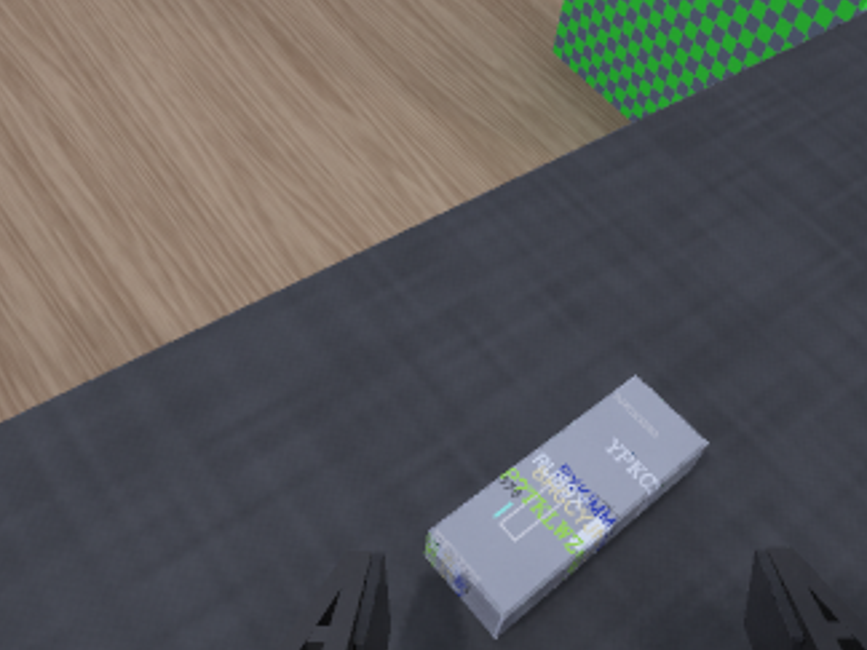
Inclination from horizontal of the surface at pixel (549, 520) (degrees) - 0 degrees
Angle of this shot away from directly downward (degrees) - 36 degrees
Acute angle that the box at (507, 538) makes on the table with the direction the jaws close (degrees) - 42 degrees
